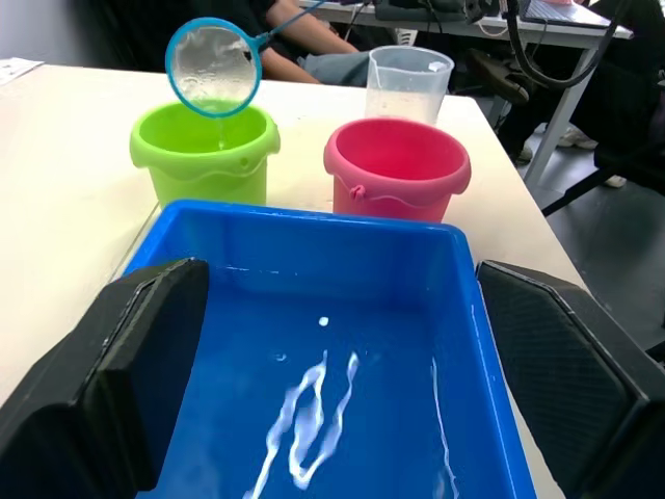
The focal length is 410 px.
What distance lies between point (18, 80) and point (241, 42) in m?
0.551

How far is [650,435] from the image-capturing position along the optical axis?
0.055 metres

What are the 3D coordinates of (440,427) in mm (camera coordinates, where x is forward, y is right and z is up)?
(217, 59, -94)

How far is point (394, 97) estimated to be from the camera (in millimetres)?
427

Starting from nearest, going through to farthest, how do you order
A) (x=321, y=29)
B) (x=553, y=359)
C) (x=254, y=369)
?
(x=553, y=359) → (x=254, y=369) → (x=321, y=29)

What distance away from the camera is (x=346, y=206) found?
0.298 metres

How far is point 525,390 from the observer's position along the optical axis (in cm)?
7.8

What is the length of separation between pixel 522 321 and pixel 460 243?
16.8 centimetres

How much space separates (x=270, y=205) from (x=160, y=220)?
15.1cm

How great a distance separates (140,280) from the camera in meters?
0.073

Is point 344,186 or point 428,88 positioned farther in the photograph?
point 428,88

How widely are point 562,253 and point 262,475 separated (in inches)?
12.44

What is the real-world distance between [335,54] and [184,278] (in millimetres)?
1011

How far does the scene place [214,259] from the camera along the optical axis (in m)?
0.281

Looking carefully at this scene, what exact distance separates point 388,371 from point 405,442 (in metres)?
0.042

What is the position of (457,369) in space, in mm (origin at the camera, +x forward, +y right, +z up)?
(209, 65, -60)

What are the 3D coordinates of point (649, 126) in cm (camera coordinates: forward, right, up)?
(107.1, 85.2, 33.3)

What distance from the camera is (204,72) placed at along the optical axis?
29.6 cm

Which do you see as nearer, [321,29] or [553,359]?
[553,359]

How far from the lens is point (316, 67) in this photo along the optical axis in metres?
0.985

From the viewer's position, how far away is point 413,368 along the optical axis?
24.5cm

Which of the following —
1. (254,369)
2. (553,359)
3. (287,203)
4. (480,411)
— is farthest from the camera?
(287,203)
